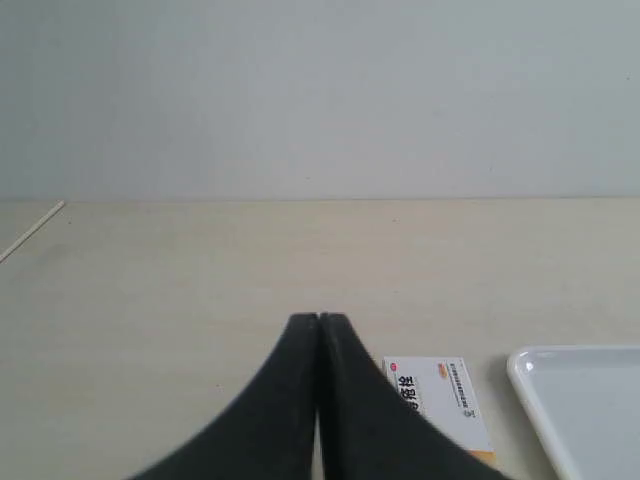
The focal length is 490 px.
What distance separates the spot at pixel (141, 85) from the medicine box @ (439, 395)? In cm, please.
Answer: 54.2
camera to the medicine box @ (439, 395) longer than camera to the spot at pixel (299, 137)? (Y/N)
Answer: N
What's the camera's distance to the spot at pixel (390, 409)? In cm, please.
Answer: 7.6
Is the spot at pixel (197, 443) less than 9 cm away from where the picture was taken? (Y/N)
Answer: Y
